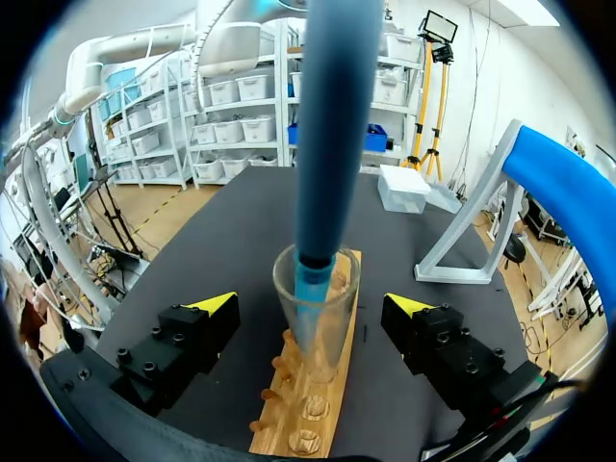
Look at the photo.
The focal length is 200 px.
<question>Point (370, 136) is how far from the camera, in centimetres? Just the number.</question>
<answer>148.3</answer>
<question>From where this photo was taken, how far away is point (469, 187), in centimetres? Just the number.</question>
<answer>205.7</answer>
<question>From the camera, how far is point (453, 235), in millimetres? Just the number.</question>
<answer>228</answer>
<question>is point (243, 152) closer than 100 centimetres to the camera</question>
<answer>Nope.</answer>
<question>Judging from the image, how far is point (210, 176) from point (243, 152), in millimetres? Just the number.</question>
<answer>467</answer>
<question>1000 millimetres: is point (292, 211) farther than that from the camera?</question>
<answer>Nope.</answer>
